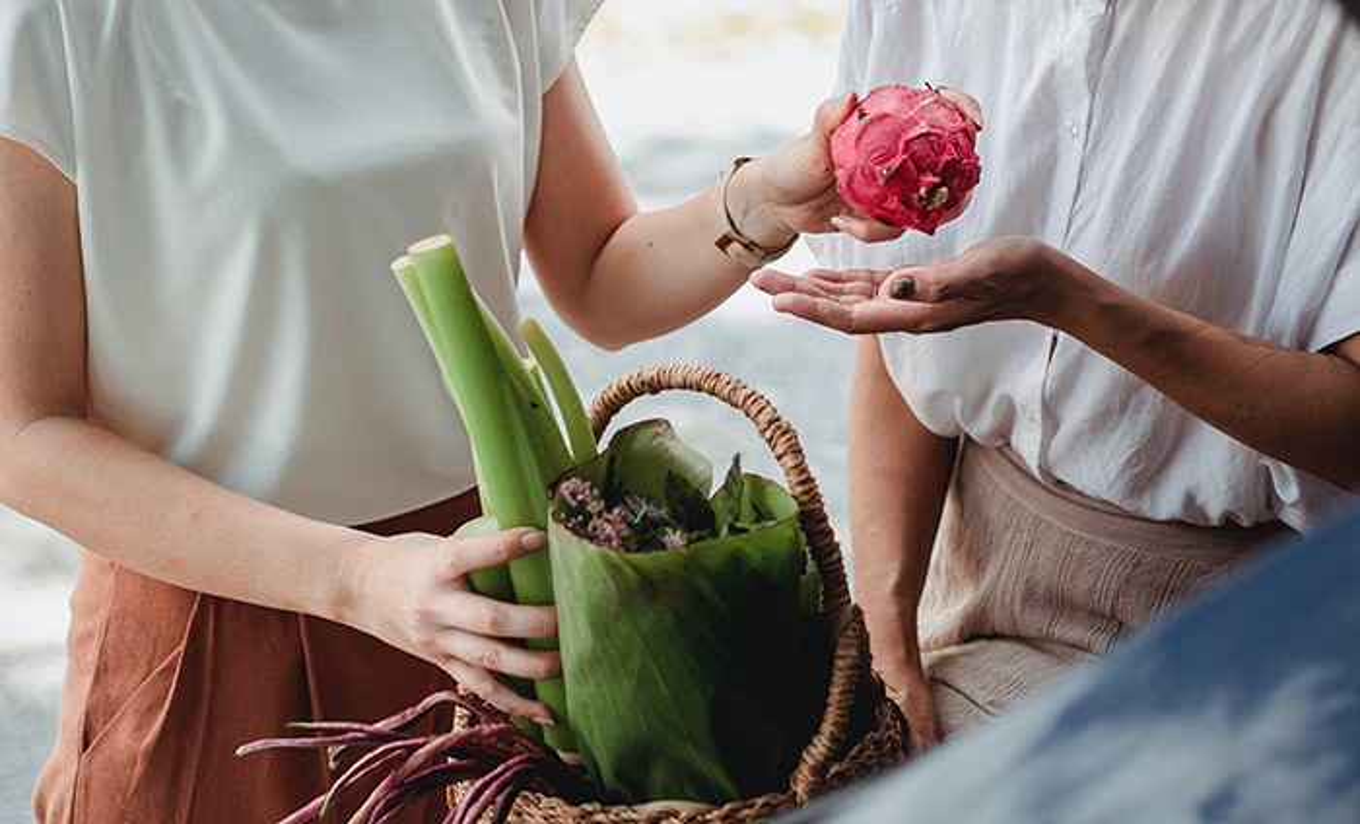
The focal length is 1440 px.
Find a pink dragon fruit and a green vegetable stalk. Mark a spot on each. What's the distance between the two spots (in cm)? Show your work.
Pink dragon fruit: pixel (906, 156), depth ≈ 92.1 cm
Green vegetable stalk: pixel (494, 430), depth ≈ 80.3 cm
Offset across the image ≈ 30.3 cm
Depth offset = 92.1 − 80.3 = 11.8 cm
Distance = √(offset across the image² + depth offset²) = √(30.3² + 11.8²) = 32.5 cm
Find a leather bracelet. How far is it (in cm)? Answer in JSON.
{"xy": [737, 238], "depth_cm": 106.1}
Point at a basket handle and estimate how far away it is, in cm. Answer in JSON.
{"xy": [811, 527], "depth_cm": 79.8}
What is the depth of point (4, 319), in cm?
86.4
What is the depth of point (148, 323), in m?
0.934
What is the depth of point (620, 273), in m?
1.145
